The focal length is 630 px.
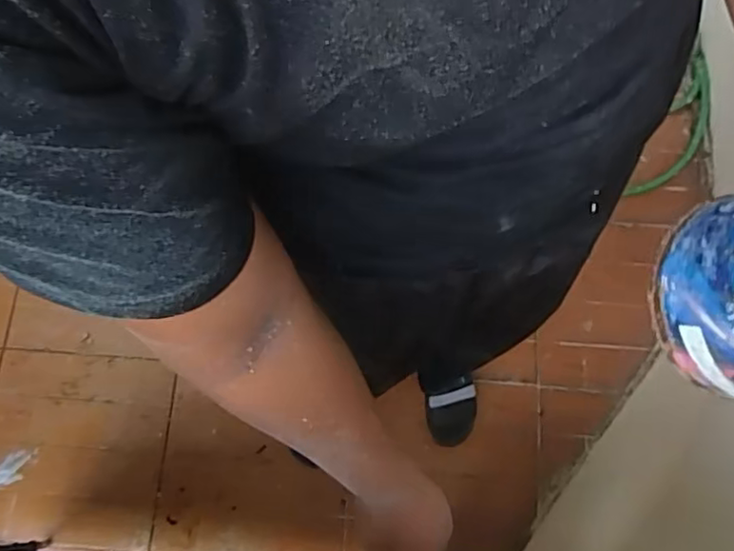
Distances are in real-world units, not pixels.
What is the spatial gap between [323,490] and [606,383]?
0.666 meters

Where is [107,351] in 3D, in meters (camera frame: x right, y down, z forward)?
(-0.595, 0.174, 1.429)

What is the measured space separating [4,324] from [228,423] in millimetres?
585

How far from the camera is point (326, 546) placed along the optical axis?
1321 millimetres

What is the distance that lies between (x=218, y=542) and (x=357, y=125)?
1262 mm

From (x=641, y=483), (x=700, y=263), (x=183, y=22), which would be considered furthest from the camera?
(x=641, y=483)

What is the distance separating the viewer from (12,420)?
54.70 inches

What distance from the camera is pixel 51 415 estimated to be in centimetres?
138.8

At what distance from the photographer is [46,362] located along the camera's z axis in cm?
141.1

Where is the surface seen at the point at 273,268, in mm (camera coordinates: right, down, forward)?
(-55, -4, 366)

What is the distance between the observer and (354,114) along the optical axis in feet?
0.786

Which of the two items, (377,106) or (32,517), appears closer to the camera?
(377,106)

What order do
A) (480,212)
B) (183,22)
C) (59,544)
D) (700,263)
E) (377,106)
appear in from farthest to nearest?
(59,544) → (480,212) → (700,263) → (377,106) → (183,22)

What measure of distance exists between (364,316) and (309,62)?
0.359m

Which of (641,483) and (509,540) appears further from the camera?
(509,540)

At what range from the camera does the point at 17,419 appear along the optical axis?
1388mm

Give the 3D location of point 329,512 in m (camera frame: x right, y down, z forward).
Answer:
(-0.081, 0.504, 1.341)

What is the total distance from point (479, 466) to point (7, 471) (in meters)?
1.046

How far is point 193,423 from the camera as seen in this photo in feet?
4.601

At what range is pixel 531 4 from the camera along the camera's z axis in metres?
0.213

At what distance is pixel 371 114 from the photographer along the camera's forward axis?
24.3 centimetres

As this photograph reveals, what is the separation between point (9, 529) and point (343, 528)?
70.4cm

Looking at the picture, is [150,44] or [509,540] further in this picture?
[509,540]
